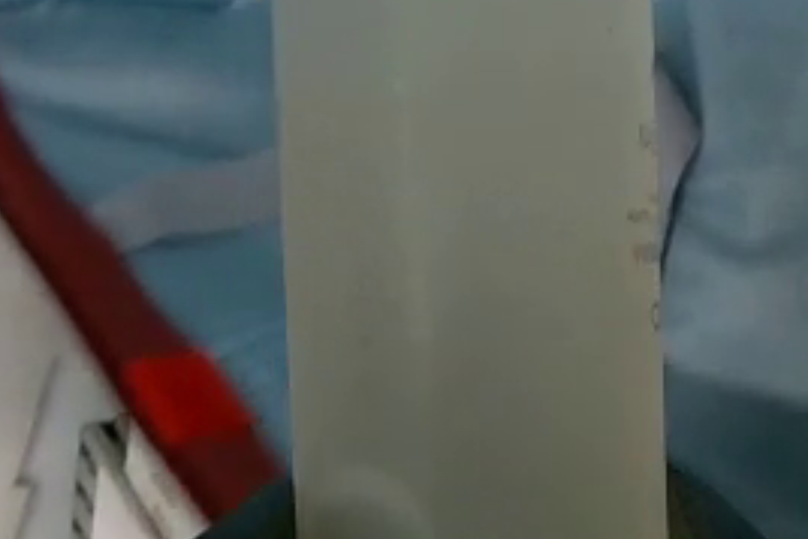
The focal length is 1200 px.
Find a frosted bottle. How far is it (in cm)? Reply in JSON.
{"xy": [468, 191], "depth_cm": 11.9}
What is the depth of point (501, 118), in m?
0.119
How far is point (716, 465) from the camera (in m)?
0.277
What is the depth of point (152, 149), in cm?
36.0
